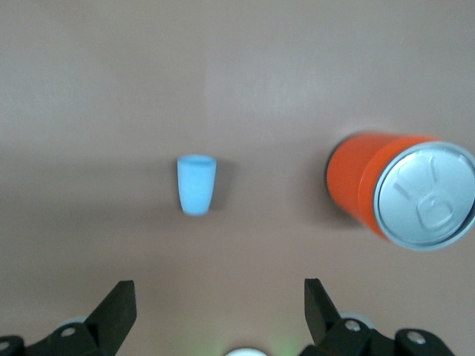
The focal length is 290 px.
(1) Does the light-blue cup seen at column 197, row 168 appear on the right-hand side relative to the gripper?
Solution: no
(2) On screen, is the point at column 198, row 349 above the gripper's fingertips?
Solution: no
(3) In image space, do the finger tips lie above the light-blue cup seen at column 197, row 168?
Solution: no
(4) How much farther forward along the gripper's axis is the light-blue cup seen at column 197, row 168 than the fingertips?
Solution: 38.8cm
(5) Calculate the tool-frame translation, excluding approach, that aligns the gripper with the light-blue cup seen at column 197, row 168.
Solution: 6.6cm to the left / 3.5cm up
